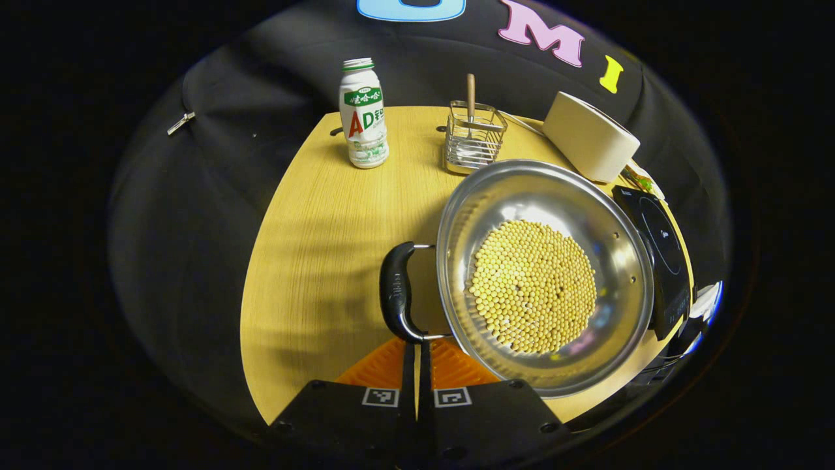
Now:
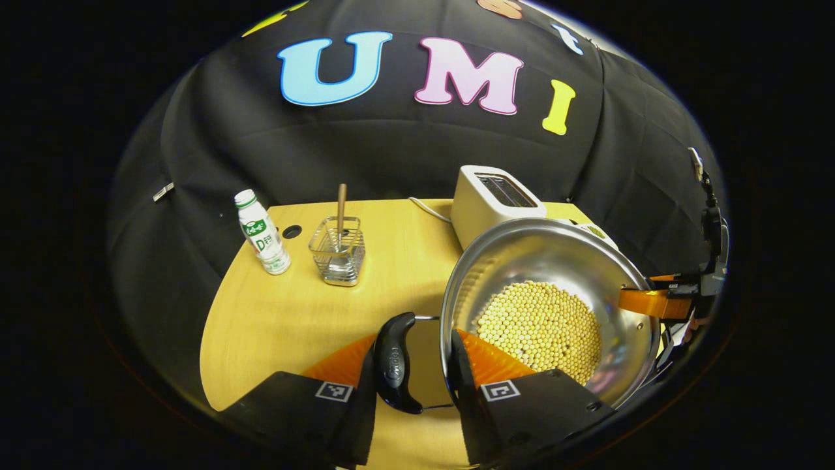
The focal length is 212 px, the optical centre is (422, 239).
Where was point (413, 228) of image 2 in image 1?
[515, 138]
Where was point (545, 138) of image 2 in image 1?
[601, 91]
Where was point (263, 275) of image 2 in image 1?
[350, 174]
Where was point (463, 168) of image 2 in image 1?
[563, 93]
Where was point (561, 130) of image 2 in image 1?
[613, 90]
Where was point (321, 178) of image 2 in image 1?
[393, 88]
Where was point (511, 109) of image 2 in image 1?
[577, 64]
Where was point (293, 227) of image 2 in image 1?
hidden
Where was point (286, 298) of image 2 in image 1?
[402, 197]
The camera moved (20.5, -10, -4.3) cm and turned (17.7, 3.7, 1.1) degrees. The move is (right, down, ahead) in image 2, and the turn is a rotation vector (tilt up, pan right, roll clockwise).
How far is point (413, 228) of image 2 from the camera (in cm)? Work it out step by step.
Same point in image 1: (515, 138)
Lens distortion: too large to triangulate
Depth by eye ≈ 51.8 cm
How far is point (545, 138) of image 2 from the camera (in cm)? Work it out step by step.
Same point in image 1: (601, 91)
Lens distortion: too large to triangulate
Depth by eye ≈ 63.4 cm
